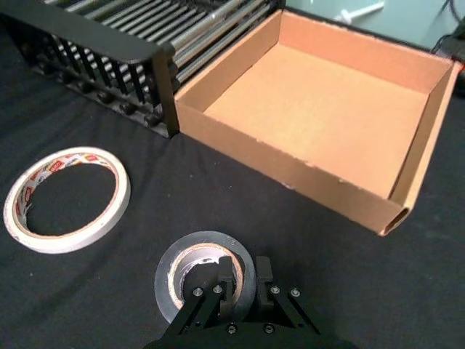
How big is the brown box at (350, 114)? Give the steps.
Real size ≈ 20.2 cm
Opposite edges: (227, 51), (430, 155)
Size in the image = √((430 - 227)² + (155 - 51)²) = 228 px
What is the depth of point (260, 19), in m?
0.334
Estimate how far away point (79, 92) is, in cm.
30.8
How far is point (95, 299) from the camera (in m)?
0.184
